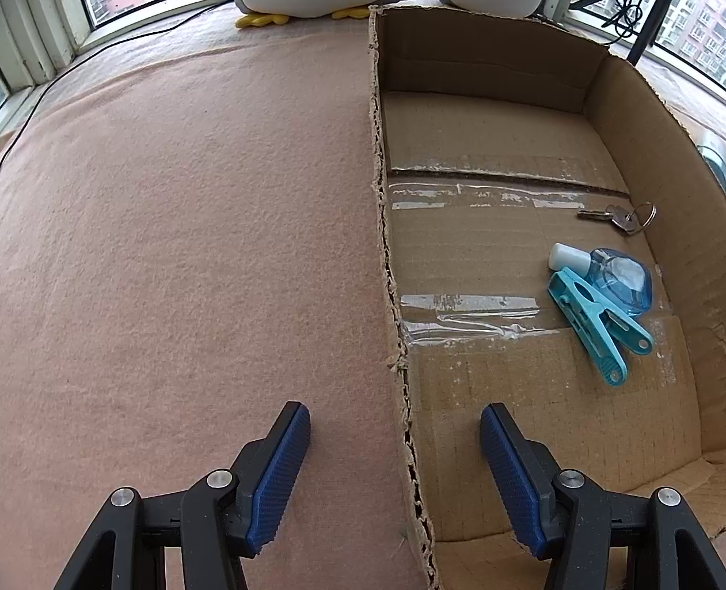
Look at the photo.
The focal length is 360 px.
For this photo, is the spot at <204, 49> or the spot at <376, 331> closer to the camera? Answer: spot at <376, 331>
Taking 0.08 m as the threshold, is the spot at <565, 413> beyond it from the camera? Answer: Yes
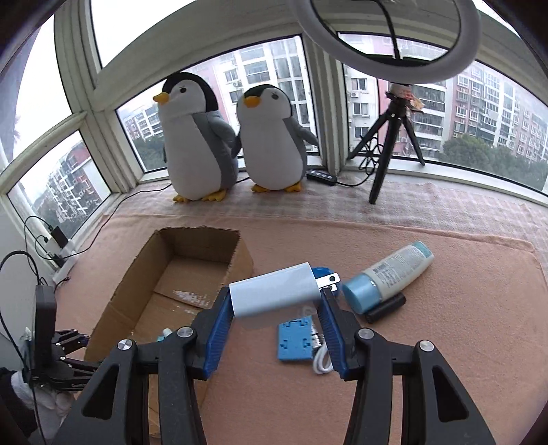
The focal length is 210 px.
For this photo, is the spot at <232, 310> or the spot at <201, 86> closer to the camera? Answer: spot at <232, 310>
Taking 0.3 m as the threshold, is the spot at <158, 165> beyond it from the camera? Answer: Yes
